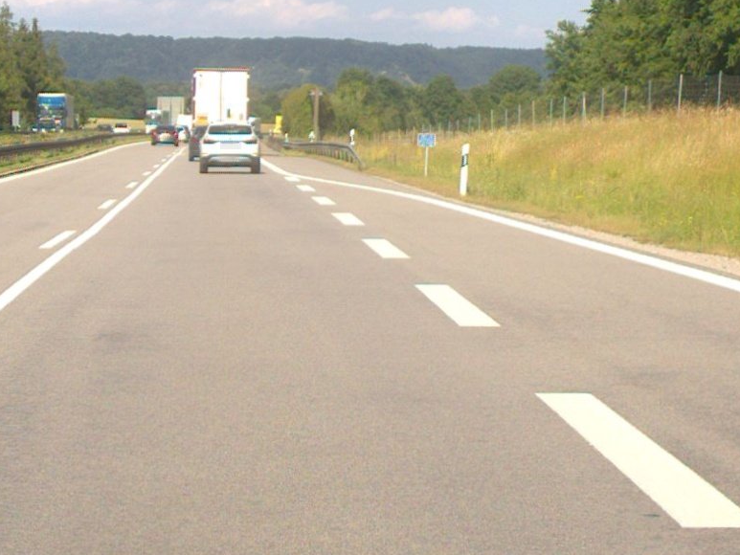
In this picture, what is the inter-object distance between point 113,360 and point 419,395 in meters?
2.91

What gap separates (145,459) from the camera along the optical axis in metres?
14.5

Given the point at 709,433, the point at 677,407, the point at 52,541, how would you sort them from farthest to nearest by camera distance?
1. the point at 677,407
2. the point at 709,433
3. the point at 52,541

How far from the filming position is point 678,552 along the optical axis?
11.7 meters

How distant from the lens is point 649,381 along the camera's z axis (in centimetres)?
1907

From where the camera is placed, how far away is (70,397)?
17.7 metres

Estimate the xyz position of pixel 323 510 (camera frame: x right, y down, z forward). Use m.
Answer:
(-0.18, 0.90, 12.73)

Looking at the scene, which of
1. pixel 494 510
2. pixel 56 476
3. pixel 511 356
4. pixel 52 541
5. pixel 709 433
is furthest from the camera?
pixel 511 356

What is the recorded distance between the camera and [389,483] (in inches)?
543

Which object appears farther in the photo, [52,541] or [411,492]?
[411,492]

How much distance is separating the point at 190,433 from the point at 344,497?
272 cm

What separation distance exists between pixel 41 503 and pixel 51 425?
10.1ft

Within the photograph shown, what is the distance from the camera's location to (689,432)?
626 inches

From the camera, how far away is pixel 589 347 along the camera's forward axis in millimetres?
21690

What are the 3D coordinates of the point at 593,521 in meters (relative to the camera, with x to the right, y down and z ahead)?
(0.84, 0.92, 12.47)

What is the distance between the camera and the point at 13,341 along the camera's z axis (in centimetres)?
2199

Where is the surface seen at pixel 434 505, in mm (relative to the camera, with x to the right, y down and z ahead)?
(251, 896, 13008)

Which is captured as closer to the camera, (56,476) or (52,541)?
(52,541)

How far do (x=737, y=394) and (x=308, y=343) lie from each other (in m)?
4.50

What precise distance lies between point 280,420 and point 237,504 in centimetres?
346

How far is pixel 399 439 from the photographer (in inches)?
615

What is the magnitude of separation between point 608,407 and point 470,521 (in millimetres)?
4991

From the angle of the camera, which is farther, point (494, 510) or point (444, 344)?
point (444, 344)
